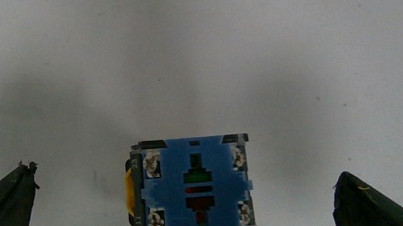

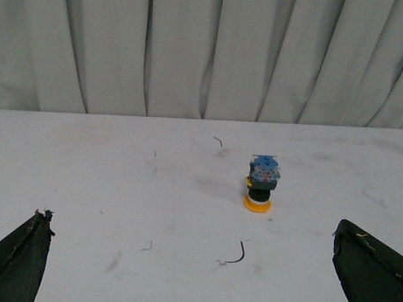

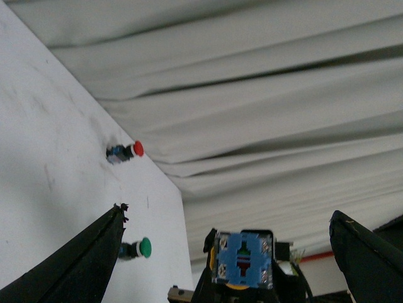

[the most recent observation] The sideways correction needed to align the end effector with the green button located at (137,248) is 13 cm to the left.
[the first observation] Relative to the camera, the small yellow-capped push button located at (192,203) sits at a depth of 10 cm.
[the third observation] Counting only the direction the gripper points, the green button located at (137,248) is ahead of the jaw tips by 24 cm.
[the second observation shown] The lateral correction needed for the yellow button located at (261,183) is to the right.
